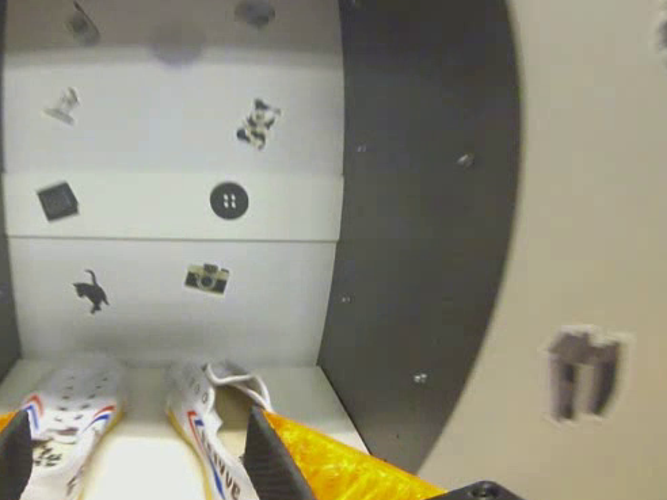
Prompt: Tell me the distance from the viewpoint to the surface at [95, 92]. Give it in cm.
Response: Roughly 33.5 centimetres.

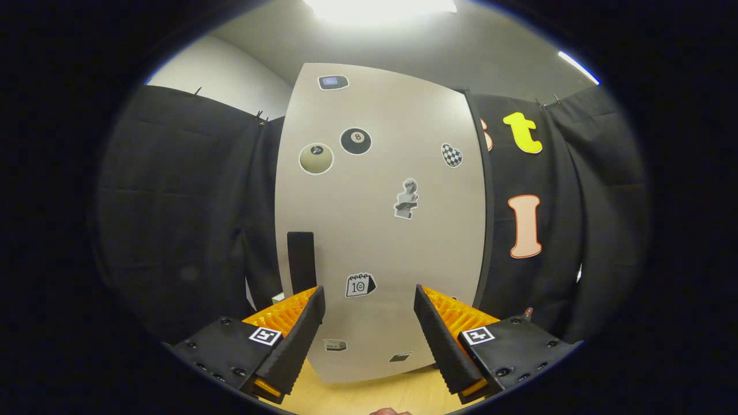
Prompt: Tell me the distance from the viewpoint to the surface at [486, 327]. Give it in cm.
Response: Roughly 6.5 centimetres.

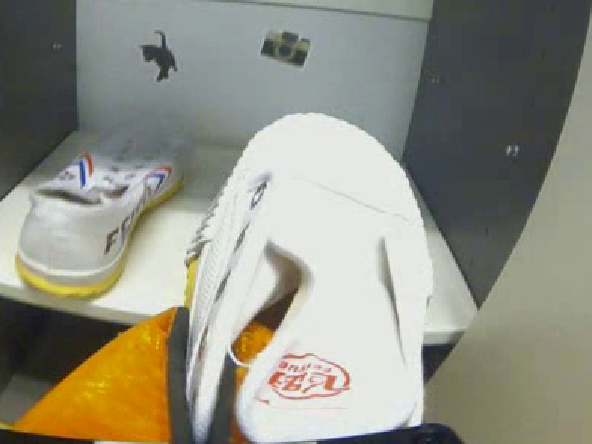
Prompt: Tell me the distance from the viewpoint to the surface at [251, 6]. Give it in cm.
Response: Roughly 38.4 centimetres.

